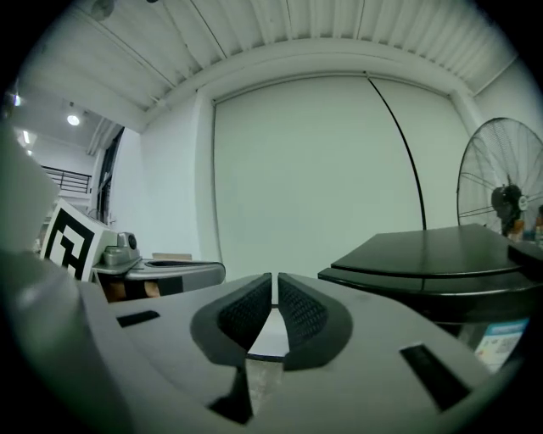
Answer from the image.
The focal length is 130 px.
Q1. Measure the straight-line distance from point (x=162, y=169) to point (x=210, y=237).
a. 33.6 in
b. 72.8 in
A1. a. 33.6 in

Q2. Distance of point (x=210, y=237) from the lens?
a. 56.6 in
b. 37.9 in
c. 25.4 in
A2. b. 37.9 in

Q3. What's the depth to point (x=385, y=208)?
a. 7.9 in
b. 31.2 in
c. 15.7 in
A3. b. 31.2 in

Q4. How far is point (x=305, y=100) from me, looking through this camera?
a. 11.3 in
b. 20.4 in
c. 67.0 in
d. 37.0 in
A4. d. 37.0 in

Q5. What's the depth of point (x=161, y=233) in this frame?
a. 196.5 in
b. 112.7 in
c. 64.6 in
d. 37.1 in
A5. d. 37.1 in

